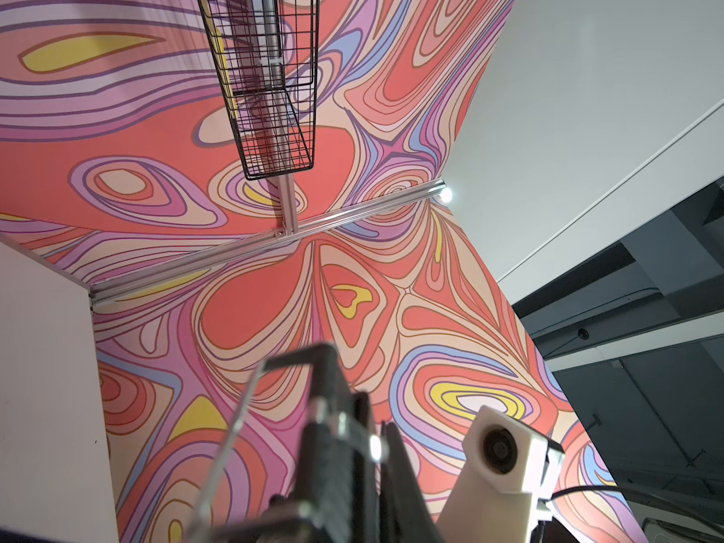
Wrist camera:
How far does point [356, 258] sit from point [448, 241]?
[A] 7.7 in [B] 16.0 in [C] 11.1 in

C

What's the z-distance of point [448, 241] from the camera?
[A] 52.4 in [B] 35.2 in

B

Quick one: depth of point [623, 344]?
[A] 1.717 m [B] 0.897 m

A

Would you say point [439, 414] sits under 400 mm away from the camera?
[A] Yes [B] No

B

